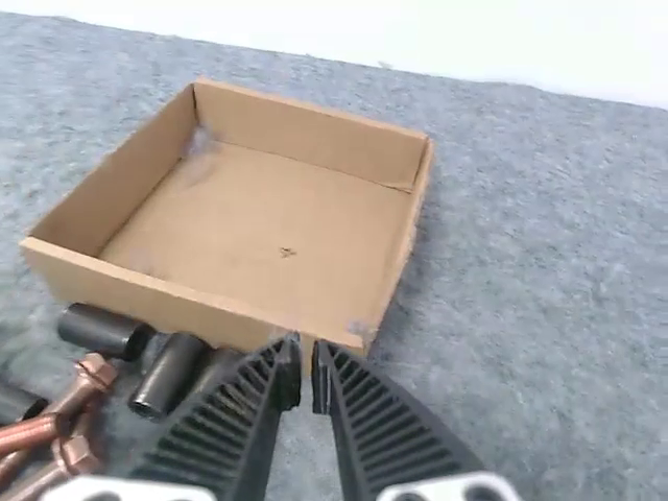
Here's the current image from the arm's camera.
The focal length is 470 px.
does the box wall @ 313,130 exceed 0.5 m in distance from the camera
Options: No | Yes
No
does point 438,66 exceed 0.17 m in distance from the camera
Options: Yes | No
Yes
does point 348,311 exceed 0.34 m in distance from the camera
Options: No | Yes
No
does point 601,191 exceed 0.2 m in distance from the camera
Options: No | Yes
Yes
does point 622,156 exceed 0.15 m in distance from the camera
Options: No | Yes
Yes
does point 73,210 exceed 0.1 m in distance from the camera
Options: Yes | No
Yes
